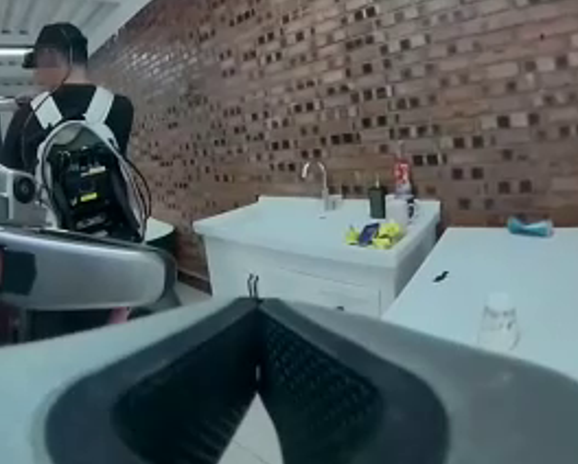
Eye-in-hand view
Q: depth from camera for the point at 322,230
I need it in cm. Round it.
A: 133
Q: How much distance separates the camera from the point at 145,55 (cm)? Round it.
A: 224
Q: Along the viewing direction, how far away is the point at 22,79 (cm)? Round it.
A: 336
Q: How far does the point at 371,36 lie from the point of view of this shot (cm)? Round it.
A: 123
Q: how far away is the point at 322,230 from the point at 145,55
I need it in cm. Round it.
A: 209
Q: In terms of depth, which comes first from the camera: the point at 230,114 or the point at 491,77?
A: point at 491,77
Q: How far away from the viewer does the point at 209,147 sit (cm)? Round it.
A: 205
